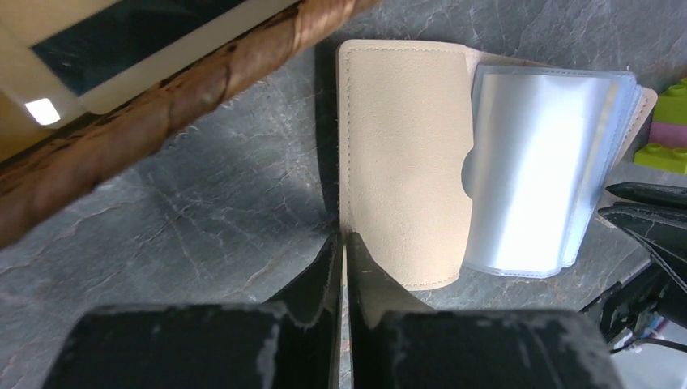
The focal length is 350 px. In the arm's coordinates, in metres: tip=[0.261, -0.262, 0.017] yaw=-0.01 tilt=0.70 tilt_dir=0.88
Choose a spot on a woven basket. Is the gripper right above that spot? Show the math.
Woven basket: at (94, 149)
Where the gripper would land: (336, 231)
Error right in the picture ≈ -0.068 m
Error up in the picture ≈ 0.061 m
Picture right, in the arm's axes = (cos(yaw), sin(yaw)) = (cos(-0.01), sin(-0.01)) = (1.000, -0.010)
Picture up, in the arm's axes = (-sin(yaw), cos(yaw)) = (0.010, 1.000)
Move = error right · picture right + error up · picture up = -0.068 · (1.000, -0.010) + 0.061 · (0.010, 1.000) = (-0.067, 0.062) m
New position = tip + move = (0.261, -0.262) + (-0.067, 0.062) = (0.194, -0.200) m
Distance to move = √((-0.067)² + 0.062²) = 0.091 m
Lined up (within 0.02 m)? 0.091 ≥ 0.02, so no
